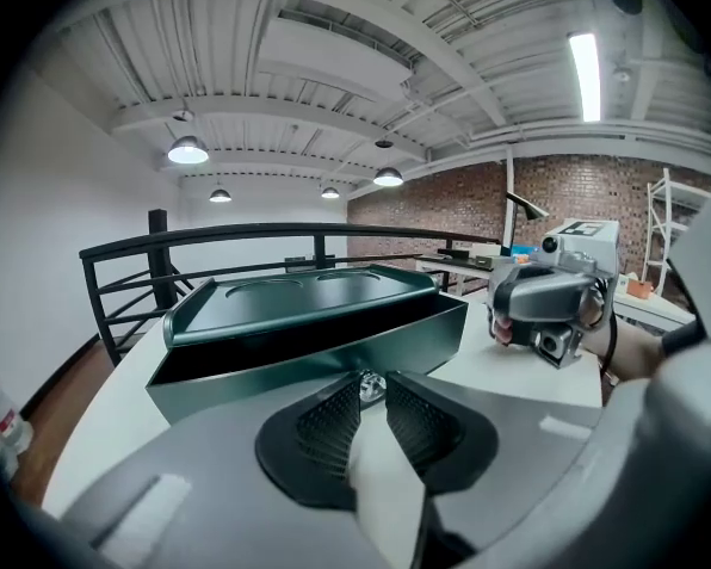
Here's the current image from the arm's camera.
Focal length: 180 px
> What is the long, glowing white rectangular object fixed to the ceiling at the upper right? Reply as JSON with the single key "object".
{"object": "ceiling light"}
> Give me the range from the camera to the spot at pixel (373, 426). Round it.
12 cm
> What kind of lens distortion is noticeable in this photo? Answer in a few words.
Strong fisheye, wide-angle distortion
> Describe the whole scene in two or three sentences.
A wide-angle view from a gripper shows a white table holding a dark green container with an open front, while another gripper device is held at the right. Behind the table are a black railing, a brick wall, a plain white wall and further work surfaces. Several dome-shaped lamps hang from a white ceiling with exposed beams.
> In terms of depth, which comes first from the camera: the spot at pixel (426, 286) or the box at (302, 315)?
the box at (302, 315)
